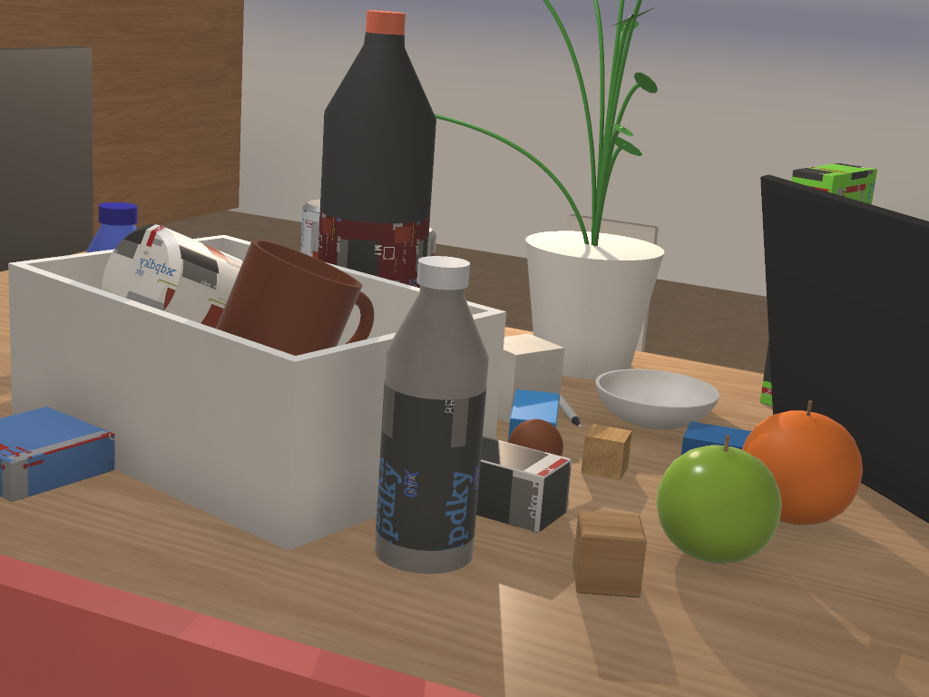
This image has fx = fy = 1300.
distance camera to the box seen at column 50, row 452 ... 845 mm.
the mug seen at column 293, row 301 distance from lens ... 835 mm.
the surface at column 499, row 465 camera depth ... 847 mm.
depth at the block seen at column 606, row 452 ... 942 mm.
depth order the surface at column 215, row 339 vs the surface at column 264, row 634 - farther ... The surface at column 215, row 339.
